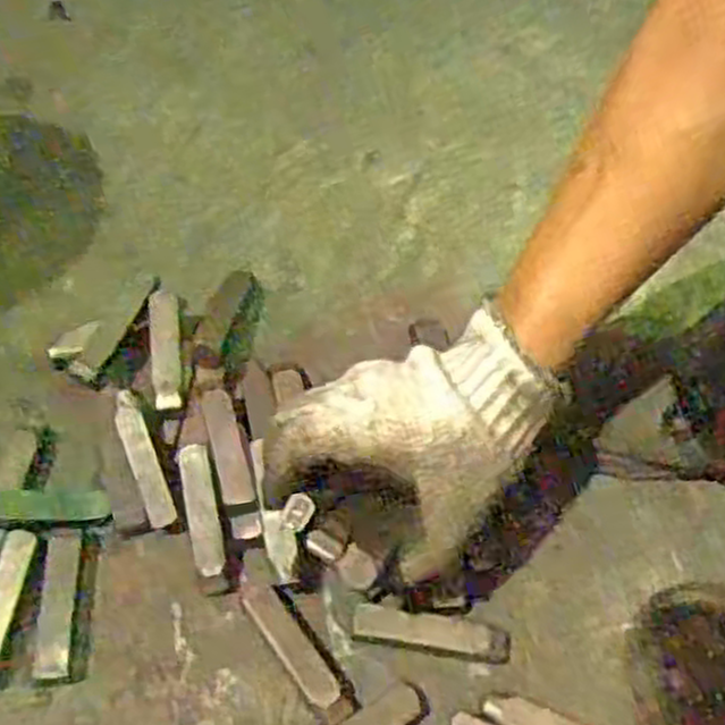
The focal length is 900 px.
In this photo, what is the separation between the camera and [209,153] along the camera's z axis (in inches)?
26.93

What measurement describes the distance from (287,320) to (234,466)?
136 millimetres

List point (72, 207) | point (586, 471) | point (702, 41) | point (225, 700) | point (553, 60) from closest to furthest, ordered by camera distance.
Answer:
point (702, 41) → point (225, 700) → point (586, 471) → point (72, 207) → point (553, 60)

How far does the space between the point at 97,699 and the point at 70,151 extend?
384 millimetres

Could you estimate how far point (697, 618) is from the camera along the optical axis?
1.751 ft

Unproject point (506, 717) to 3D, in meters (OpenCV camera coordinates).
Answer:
(0.076, 0.188, 0.482)

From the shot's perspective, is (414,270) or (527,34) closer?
(414,270)

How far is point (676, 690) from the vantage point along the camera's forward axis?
0.52 meters

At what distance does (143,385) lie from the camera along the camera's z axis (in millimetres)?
568

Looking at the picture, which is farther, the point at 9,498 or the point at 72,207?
the point at 72,207

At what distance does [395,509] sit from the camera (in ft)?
1.44

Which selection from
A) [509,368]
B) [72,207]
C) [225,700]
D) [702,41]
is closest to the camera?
[702,41]

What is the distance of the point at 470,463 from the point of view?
43.4 cm

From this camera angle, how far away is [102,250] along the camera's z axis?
0.64 meters

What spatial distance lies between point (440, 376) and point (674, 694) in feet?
0.77

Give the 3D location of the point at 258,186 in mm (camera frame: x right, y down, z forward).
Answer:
(-80, -134, 683)

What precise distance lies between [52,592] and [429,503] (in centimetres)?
22.3

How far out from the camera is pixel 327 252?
654mm

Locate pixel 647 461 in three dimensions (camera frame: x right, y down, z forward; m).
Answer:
(0.174, 0.060, 0.564)

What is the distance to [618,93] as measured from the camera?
41.7 cm

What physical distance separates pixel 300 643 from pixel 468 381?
0.17 meters

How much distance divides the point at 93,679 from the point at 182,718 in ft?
0.17
